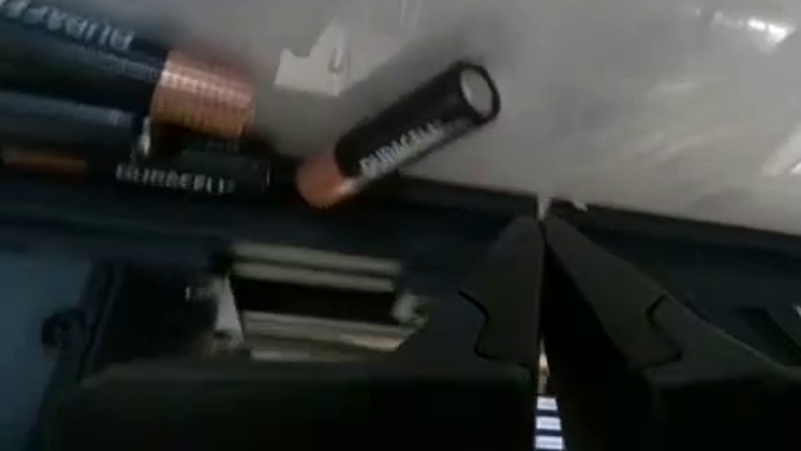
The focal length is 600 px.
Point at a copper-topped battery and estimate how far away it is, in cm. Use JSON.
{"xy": [76, 54], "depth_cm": 8.3}
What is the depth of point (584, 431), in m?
0.073
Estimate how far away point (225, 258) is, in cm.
11.6
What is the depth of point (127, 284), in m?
0.102
